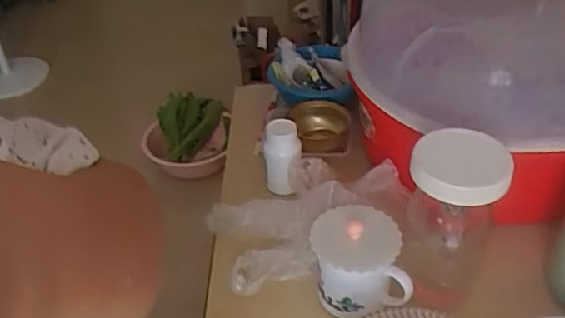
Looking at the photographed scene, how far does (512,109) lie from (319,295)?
0.968 ft

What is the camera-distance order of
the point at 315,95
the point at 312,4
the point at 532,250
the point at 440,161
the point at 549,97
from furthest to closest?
the point at 312,4, the point at 315,95, the point at 532,250, the point at 549,97, the point at 440,161

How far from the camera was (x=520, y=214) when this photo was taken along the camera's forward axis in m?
0.672

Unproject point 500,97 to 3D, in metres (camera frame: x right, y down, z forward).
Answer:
(0.235, -0.066, 0.590)

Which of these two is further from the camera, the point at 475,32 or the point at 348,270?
the point at 475,32

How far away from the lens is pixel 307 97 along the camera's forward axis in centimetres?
87.3

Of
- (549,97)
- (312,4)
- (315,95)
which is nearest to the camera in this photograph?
(549,97)

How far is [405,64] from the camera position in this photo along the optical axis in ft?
2.126

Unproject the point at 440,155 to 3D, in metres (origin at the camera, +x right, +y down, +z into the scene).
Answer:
(0.154, -0.004, 0.533)

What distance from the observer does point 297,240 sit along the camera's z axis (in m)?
0.625

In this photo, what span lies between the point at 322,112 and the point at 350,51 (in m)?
0.144

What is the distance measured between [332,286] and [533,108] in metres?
0.287

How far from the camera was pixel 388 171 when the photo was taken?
0.698 meters

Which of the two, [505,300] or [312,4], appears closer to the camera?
[505,300]

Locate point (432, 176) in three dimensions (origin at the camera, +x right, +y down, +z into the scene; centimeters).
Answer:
(14.2, 1.7, 51.5)

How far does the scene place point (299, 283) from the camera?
63.5cm

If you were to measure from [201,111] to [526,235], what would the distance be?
67.84 inches

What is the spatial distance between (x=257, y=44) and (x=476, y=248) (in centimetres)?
200.6

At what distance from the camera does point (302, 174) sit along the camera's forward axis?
2.315ft

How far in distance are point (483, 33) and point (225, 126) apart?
163.8 cm

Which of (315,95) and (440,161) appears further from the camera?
(315,95)

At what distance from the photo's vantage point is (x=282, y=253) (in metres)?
0.646

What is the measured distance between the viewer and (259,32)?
8.020ft
